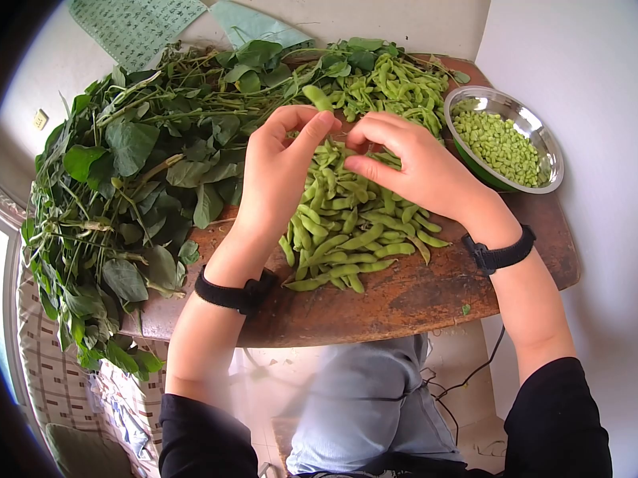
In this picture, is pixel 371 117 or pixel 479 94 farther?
pixel 479 94

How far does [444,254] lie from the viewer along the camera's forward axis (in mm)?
278

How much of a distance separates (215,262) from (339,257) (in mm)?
135

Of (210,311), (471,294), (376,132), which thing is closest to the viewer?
(376,132)

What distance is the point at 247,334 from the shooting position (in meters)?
0.285

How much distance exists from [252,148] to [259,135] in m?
0.013

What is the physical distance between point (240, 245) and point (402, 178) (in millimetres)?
147

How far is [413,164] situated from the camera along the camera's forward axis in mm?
182

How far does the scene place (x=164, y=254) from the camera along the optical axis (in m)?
0.324

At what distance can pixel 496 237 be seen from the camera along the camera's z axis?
0.184 metres

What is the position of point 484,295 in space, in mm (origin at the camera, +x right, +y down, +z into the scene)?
(205, 73, 251)

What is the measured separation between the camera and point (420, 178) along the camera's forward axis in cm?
18.7

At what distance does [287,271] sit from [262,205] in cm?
13.1

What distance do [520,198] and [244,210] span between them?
0.394m

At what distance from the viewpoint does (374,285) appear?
0.281 metres

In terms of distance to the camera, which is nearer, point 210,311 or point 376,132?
point 376,132

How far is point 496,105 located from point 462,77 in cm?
17.8

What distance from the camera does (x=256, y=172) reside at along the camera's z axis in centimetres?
18.9

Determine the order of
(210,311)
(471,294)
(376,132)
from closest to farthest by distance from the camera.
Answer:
(376,132) → (210,311) → (471,294)

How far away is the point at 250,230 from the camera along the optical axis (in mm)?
191

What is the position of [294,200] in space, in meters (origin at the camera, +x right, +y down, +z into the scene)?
(-0.020, -0.031, 0.198)

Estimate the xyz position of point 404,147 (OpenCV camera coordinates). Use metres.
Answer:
(0.068, -0.075, 0.179)
